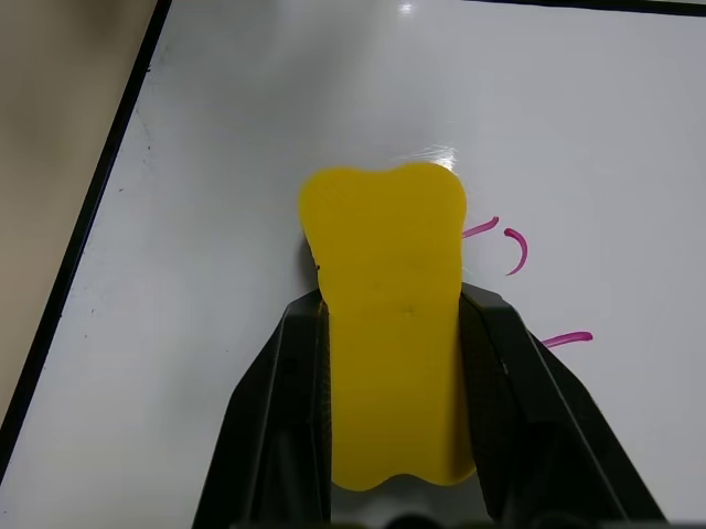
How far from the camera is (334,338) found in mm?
87

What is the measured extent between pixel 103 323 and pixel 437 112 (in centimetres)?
10.8

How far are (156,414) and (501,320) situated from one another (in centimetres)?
8.2

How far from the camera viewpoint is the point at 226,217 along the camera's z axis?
0.386ft

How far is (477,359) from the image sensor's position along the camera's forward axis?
7.8cm

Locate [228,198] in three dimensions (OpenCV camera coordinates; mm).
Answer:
(-32, -18, 119)

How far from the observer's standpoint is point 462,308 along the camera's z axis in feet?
0.284

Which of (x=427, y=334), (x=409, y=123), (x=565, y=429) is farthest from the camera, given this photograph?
(x=409, y=123)

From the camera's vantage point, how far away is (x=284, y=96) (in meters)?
0.129

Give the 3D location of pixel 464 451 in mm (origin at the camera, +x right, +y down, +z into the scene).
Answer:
(23, 36, 83)

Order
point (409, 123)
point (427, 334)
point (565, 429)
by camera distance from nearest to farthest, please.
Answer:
1. point (565, 429)
2. point (427, 334)
3. point (409, 123)

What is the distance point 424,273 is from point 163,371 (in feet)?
0.223

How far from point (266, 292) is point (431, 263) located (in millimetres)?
44

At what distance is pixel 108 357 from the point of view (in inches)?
4.27

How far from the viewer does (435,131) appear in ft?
0.410

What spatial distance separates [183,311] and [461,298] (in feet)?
0.226

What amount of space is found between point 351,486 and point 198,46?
0.131 metres

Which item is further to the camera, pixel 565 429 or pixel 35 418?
pixel 35 418

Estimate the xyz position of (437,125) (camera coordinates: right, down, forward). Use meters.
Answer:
(0.026, -0.040, 0.126)

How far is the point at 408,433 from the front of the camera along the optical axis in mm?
83

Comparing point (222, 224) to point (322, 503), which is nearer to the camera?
point (322, 503)

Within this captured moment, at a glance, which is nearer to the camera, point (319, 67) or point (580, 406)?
point (580, 406)

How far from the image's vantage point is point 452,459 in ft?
0.270
